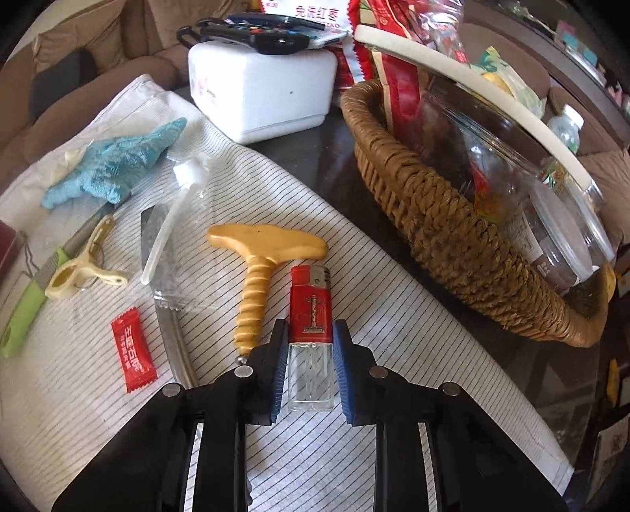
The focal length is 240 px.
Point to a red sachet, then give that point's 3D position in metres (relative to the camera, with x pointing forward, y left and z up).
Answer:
(132, 355), at (0.104, 0.102, -0.054)

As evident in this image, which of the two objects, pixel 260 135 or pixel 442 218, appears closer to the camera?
pixel 442 218

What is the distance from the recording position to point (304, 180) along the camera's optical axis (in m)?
0.199

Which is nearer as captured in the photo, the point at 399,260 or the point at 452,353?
the point at 452,353

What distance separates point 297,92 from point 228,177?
109 millimetres

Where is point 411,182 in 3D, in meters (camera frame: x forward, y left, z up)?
(0.109, -0.050, 0.039)

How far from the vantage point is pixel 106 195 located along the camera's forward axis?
141mm

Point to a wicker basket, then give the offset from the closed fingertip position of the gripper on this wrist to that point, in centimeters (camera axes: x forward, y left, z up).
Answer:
(453, 221), offset (-3.0, -6.9, 5.4)

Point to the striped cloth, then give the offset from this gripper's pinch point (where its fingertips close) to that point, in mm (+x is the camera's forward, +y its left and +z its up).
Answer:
(394,355), offset (1, -51, -21)

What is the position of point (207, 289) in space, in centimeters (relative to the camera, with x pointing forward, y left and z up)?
(14.0, 6.3, -1.7)

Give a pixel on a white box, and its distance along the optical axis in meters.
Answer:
(260, 91), 0.172 meters

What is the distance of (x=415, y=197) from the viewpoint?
0.111 metres

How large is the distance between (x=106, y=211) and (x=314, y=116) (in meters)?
0.235

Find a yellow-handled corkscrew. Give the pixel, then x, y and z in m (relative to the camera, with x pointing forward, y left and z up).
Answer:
(256,272), at (0.138, 0.031, -0.006)

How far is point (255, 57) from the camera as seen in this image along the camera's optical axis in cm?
14.0

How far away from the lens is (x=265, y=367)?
0.078 meters

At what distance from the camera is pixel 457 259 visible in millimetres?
117

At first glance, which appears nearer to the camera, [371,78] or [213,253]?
[213,253]

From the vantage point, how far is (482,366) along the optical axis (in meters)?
0.127

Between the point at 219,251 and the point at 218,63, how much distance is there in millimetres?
188

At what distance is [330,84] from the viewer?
20.7cm

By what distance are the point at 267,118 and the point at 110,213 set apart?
171 millimetres
